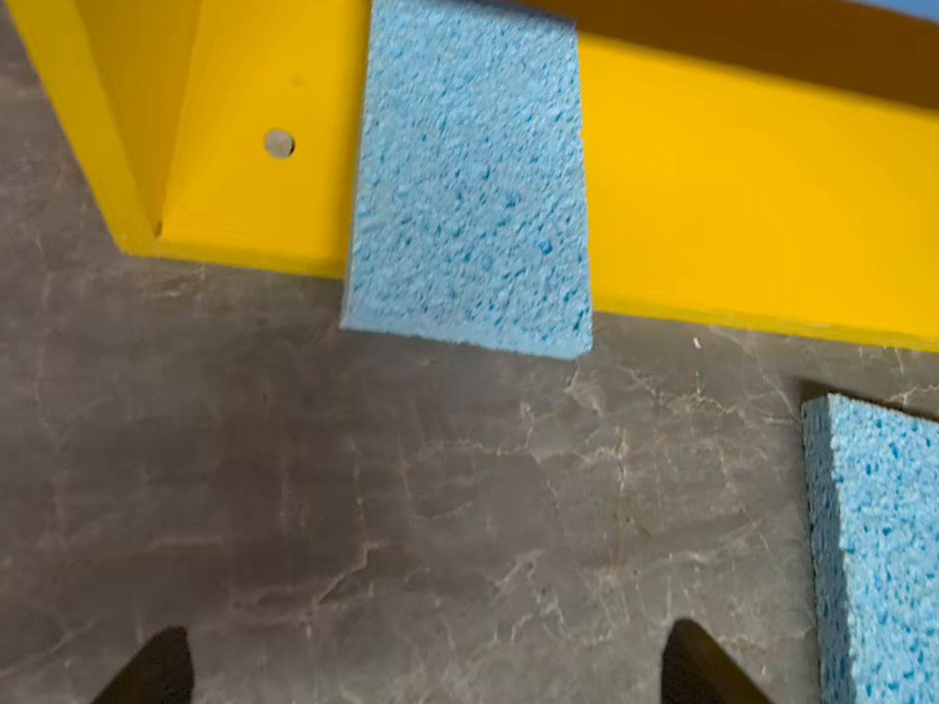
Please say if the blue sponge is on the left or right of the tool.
right
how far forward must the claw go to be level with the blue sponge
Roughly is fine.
14 centimeters
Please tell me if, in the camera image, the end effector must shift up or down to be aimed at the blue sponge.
up
